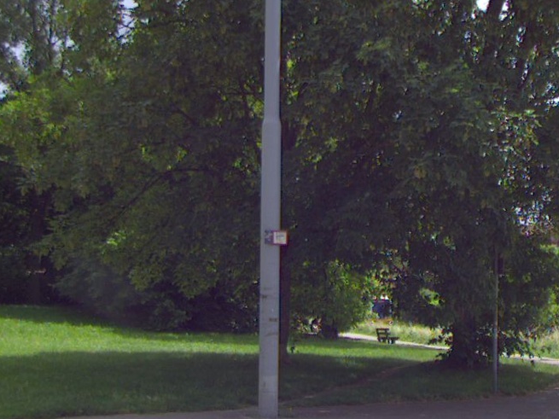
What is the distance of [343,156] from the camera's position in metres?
16.8

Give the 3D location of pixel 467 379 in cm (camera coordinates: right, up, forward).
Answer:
(389, -336, 1712)

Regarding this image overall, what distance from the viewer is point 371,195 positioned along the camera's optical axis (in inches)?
584

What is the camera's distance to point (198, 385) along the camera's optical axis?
14.7 m

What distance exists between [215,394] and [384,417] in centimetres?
305

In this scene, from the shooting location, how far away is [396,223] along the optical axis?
1464cm

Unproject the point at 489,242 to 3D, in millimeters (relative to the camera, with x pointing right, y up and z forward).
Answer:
(4205, -655, 16914)

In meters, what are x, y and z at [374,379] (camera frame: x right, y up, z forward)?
(1.86, -3.18, 16.20)

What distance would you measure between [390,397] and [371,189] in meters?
3.51

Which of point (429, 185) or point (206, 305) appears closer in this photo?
point (429, 185)

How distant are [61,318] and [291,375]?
1782 cm

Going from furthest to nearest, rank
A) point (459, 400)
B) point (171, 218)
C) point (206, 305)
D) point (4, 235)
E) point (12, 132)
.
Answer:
point (4, 235), point (206, 305), point (12, 132), point (171, 218), point (459, 400)

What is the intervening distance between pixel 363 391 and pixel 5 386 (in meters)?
6.21

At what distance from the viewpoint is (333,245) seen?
1501 centimetres

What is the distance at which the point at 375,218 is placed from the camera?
14.0 meters

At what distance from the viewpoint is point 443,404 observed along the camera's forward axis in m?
13.9

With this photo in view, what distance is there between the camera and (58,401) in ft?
39.5

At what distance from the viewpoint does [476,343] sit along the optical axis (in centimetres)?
2117

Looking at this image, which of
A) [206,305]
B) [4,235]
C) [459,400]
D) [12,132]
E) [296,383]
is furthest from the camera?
[4,235]

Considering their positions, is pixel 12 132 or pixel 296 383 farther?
pixel 12 132

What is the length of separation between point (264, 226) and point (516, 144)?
15.0 ft

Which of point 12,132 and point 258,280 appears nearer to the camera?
point 258,280

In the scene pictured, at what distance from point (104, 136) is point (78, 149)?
0.66 meters
